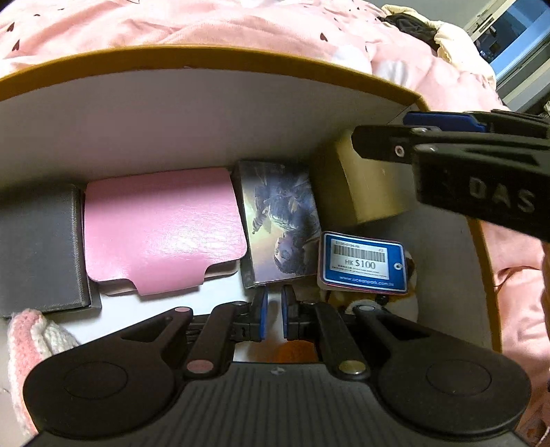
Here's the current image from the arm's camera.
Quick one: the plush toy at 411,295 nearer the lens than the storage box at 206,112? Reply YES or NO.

NO.

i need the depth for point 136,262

Maybe 13.3 cm.

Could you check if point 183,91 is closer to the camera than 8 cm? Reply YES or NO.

NO.

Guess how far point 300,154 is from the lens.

19.5 cm from the camera.

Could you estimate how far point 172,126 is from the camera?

It's roughly 12.2 cm from the lens.

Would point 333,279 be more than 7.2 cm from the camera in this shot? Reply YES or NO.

YES.

